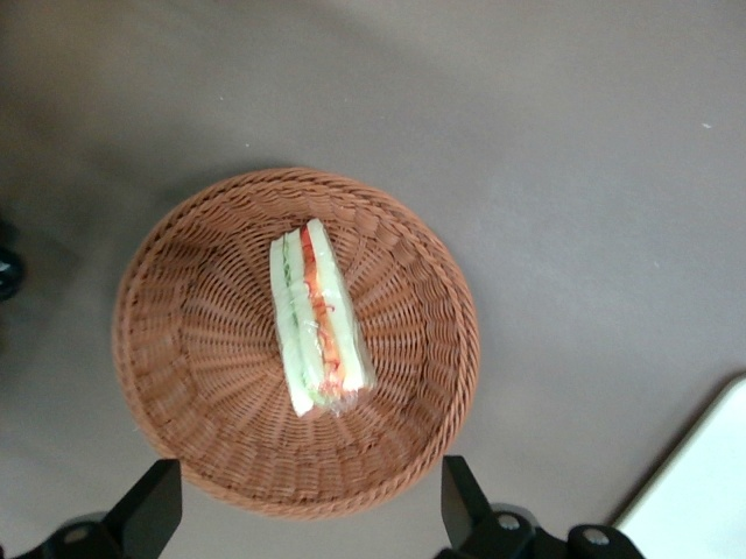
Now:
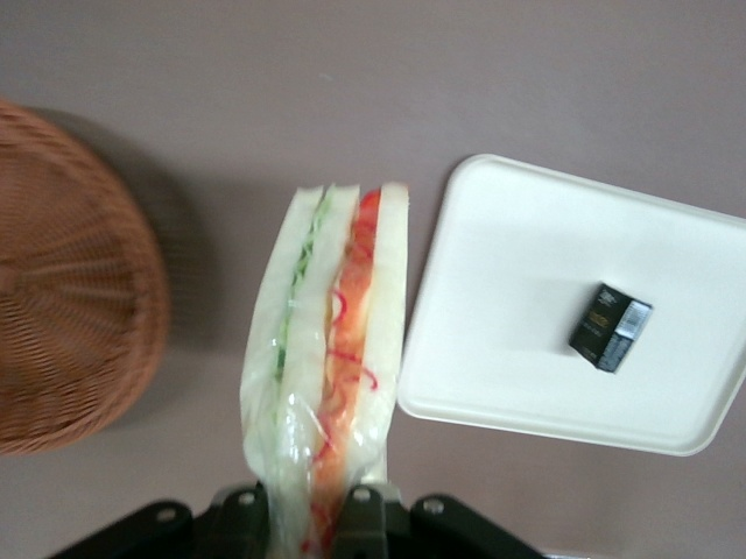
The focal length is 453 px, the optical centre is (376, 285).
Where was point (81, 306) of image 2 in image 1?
hidden
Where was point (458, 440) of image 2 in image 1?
out of view
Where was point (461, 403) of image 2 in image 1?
out of view
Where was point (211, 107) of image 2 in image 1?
[549, 254]
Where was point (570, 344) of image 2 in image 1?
out of view
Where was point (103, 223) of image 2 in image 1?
[418, 324]
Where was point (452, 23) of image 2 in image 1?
out of view
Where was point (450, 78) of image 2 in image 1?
out of view
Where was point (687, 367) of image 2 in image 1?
out of view
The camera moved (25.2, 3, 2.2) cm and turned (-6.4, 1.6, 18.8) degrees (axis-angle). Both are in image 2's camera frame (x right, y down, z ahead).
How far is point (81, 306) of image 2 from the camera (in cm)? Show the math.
In image 1: hidden, so can't triangulate
Estimated depth ≈ 39.1 cm
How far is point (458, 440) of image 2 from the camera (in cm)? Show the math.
In image 1: out of view, so can't triangulate
Estimated depth ≈ 48.9 cm
